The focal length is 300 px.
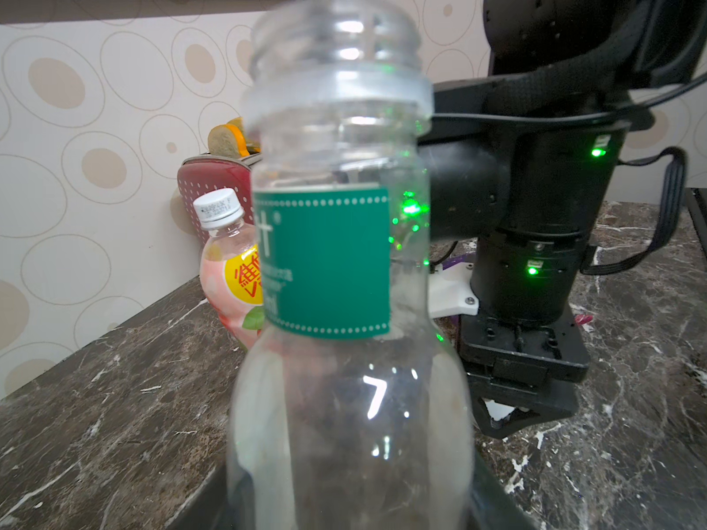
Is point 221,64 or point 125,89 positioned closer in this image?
point 125,89

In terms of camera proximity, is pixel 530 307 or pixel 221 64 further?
pixel 221 64

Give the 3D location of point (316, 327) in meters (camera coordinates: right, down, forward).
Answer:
(-0.008, 0.012, 0.060)

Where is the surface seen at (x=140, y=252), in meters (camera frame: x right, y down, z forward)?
(-0.384, -0.021, 0.531)

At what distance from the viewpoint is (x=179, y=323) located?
459mm

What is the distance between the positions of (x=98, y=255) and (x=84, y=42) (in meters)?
0.297

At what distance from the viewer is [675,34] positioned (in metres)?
0.100

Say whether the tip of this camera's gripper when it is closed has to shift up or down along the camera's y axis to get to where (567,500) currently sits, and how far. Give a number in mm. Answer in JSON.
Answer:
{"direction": "down", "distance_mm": 105}

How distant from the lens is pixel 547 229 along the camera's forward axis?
137 mm

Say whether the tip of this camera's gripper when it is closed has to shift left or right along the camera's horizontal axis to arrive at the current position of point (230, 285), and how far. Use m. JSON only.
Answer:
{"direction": "left", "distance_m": 0.089}

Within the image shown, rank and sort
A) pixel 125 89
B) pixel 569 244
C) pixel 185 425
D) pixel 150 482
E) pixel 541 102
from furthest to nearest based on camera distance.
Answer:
pixel 125 89 > pixel 185 425 > pixel 150 482 > pixel 569 244 > pixel 541 102

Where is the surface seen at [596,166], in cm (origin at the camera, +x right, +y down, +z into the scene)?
(10.0, -3.8, 12.2)

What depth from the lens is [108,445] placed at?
0.306 meters

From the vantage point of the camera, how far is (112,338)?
456 mm

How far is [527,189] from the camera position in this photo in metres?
0.131

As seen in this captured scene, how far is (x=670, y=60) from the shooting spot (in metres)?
0.103

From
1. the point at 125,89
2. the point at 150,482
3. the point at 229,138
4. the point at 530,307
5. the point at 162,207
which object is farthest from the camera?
the point at 162,207

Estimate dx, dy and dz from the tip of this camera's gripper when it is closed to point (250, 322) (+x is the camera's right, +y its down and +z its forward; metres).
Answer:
(-0.079, -0.008, 0.135)

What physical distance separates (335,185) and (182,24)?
68.1 cm

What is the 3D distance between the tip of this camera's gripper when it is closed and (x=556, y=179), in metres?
0.124

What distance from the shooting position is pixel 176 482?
2.62 inches

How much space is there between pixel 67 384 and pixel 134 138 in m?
0.366

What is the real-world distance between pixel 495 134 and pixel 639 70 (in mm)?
49

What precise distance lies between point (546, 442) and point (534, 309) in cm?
15.0

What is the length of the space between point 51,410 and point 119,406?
9.5 cm

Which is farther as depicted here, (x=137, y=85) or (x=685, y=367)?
(x=137, y=85)

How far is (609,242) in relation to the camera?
0.436 metres
